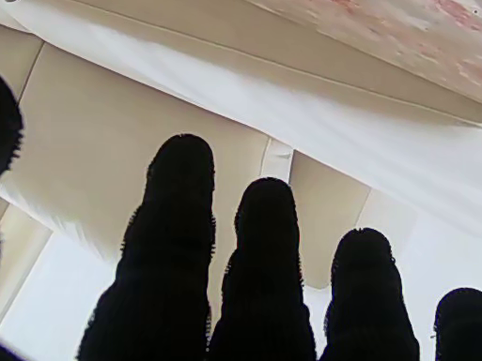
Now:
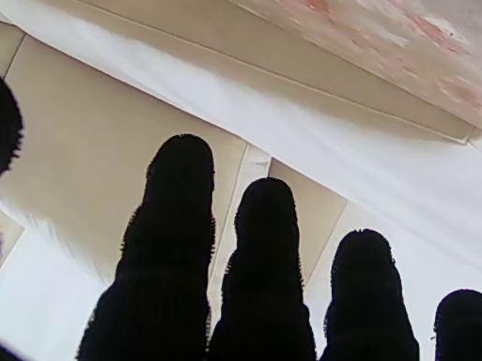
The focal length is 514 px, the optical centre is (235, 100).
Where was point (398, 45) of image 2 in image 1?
[419, 29]
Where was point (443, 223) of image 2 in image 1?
[466, 206]
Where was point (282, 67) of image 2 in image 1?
[299, 61]
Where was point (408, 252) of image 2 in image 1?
[432, 236]
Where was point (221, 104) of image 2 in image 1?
[240, 100]
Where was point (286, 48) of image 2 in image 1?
[302, 42]
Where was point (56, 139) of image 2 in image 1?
[79, 142]
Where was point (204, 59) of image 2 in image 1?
[221, 57]
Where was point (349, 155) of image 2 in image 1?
[370, 143]
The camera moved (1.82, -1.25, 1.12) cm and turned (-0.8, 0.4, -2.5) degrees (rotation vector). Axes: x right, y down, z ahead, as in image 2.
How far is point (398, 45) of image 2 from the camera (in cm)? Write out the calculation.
Same point in image 1: (419, 29)
Lens distortion: small
Corrected for the turn = (419, 29) rotated by (0.8, -0.4, 2.5) degrees = (418, 30)
Disparity in x = 418 - 398 = 20 px
Pixels from centre = 418 - 235 = 183 px
Depth = (focal length * move right - pixels from centre * move ahead) / disparity = (514 * 1.82 - 183 * 1.12) / 20 = (935.48 - 204.96) / 20 = 730.52 / 20 = 36.5 cm
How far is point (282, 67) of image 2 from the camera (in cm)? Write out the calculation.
Same point in image 1: (299, 61)
Lens distortion: small
Corrected for the turn = (299, 61) rotated by (0.8, -0.4, 2.5) degrees = (297, 57)
Disparity in x = 297 - 282 = 15 px
Pixels from centre = 297 - 235 = 62 px
Depth = (focal length * move right - pixels from centre * move ahead) / disparity = (514 * 1.82 - 62 * 1.12) / 15 = (935.48 - 69.44) / 15 = 866.04 / 15 = 57.7 cm
